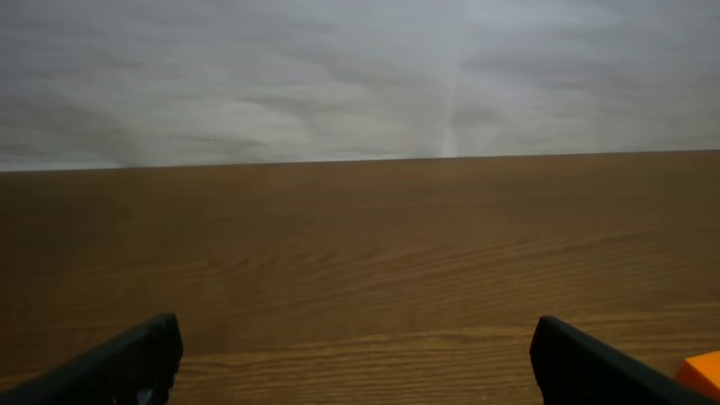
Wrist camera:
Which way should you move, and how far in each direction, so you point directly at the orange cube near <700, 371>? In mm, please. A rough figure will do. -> The move is 194 mm right and 104 mm down.
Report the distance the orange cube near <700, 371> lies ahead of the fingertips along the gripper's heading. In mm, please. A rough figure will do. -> Looks like 85 mm.
